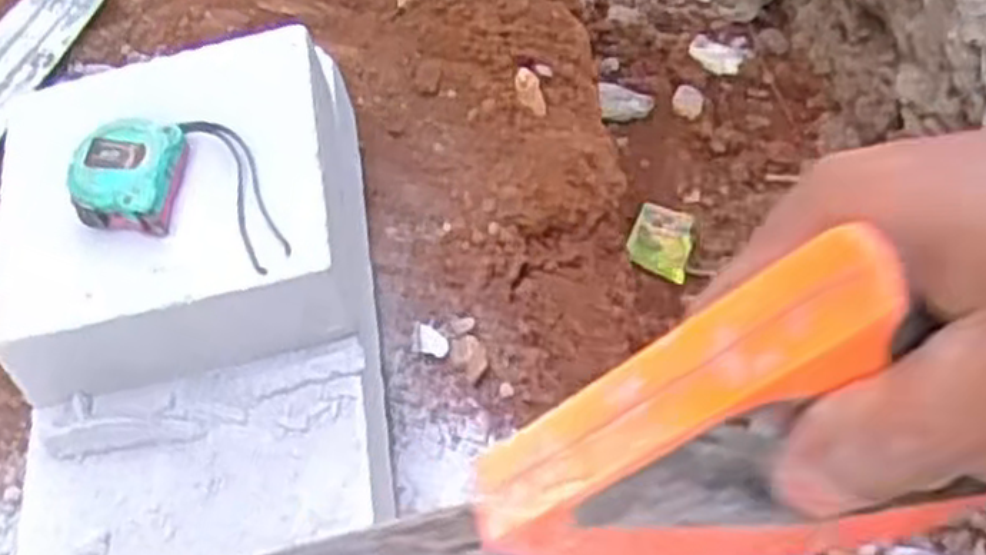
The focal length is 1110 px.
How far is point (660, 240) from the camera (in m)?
1.585
